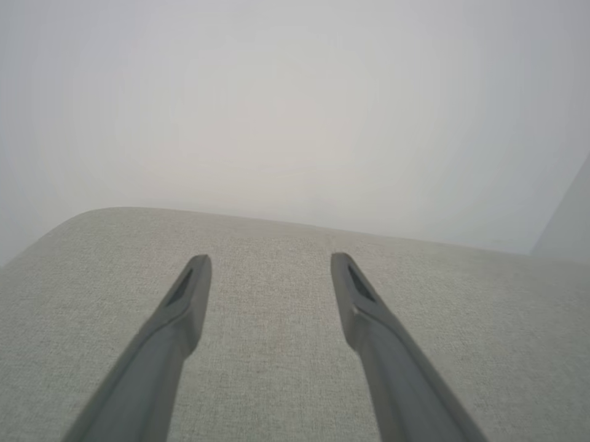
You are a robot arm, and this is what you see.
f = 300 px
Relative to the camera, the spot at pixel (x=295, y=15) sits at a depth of 503 mm.
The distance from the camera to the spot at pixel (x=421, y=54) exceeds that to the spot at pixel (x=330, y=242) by 115 mm.
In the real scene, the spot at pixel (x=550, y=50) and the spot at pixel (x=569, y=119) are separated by 150 mm, point to point.
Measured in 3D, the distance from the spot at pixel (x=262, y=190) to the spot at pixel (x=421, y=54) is 380 mm.
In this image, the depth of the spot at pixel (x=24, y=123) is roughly 545 mm.
